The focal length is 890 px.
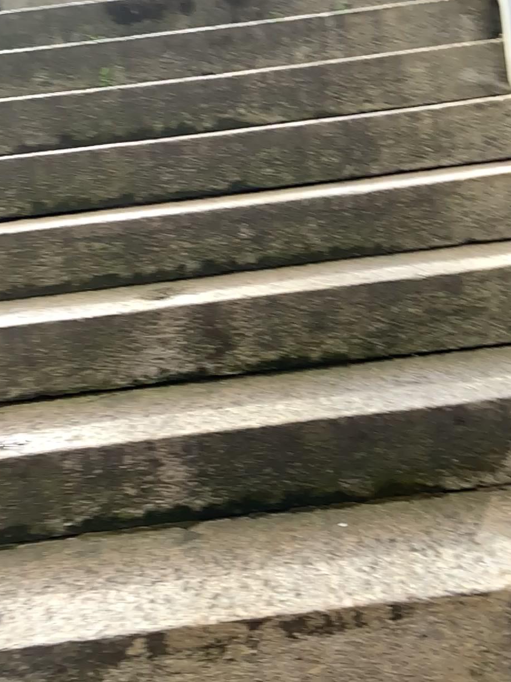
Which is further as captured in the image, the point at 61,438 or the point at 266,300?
the point at 266,300

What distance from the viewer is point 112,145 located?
95.4 inches

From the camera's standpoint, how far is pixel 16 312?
188cm

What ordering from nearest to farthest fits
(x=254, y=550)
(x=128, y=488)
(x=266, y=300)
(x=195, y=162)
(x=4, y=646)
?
(x=4, y=646), (x=254, y=550), (x=128, y=488), (x=266, y=300), (x=195, y=162)

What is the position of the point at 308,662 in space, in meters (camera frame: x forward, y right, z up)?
(1.29, 0.07, -0.46)

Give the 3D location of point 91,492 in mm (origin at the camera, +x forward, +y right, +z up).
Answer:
(1552, -284, -261)

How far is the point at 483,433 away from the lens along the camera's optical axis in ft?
5.10

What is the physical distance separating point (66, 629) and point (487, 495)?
719 millimetres

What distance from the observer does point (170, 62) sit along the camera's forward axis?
2.82m

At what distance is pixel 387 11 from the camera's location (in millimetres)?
2859

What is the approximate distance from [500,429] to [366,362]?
0.33 m

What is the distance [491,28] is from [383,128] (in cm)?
60

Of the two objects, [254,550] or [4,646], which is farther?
[254,550]

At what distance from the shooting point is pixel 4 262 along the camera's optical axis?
6.78 ft

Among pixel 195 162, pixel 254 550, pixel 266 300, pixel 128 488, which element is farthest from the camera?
pixel 195 162

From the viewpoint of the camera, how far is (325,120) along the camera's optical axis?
7.87 ft

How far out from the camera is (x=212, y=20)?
308cm

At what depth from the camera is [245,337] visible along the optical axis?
1817 millimetres

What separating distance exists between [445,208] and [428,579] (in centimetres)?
106

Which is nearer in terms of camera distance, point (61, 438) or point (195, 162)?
point (61, 438)

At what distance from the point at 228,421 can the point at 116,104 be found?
4.65 ft

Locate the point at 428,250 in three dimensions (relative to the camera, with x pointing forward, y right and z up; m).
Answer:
(2.06, 0.40, 0.21)

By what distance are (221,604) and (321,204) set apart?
3.56 ft
